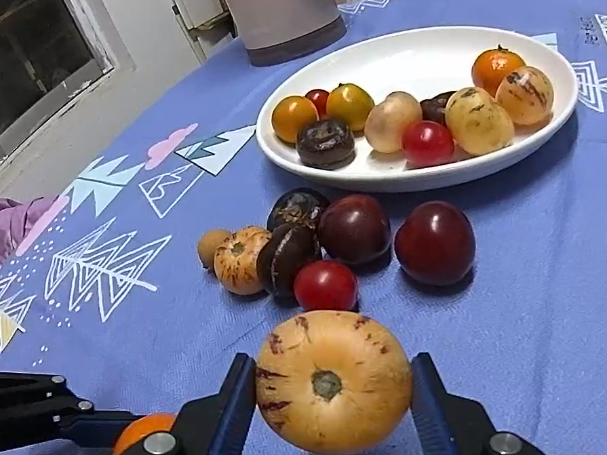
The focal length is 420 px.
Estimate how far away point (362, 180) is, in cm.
23.2
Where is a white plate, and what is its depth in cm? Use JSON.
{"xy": [425, 64], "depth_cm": 37.4}
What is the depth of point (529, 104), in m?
0.236
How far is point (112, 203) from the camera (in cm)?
41.0
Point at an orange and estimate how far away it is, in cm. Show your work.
Position in the image: (294, 113)
Edge pixels: (276, 134), (309, 99)
Span in pixels = sqrt((309 - 276)^2 + (134 - 99)^2) = 48 px
Actual span ≈ 3.8 cm
Depth = focal length * actual span / span in pixels = 420 * 3.8 / 48 = 33.2 cm
